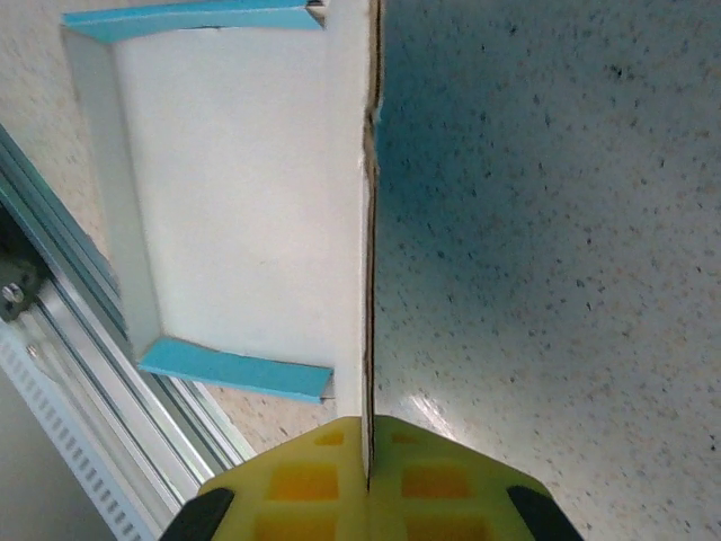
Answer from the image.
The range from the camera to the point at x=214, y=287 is 277 mm.
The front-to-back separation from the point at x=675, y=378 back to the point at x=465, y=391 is 38 mm.
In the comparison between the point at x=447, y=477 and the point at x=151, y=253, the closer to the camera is the point at x=447, y=477.
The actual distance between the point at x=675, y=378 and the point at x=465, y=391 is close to 100 mm.
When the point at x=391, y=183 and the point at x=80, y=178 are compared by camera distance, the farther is the point at x=80, y=178.
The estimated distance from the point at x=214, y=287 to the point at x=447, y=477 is 233 mm.
